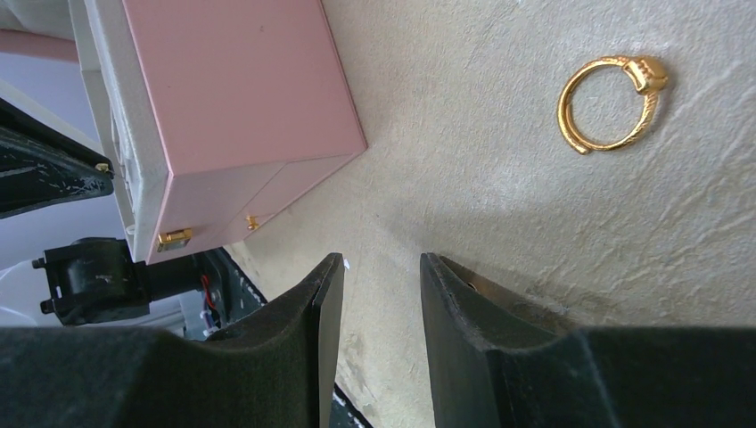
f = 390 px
Starting from the centre of the picture, which direction leads toward the small square setting near column 648, row 73, right or left?
Answer:
Right
Would the open pink rectangular jewellery box near column 231, row 89 be cut away before the middle if you cropped the photo bit by bit from its left side?
Answer:
Yes
If the small square setting near column 648, row 73 were pushed directly toward the centre of the photo, which way would it move in the image, left or right?
Answer:
Left
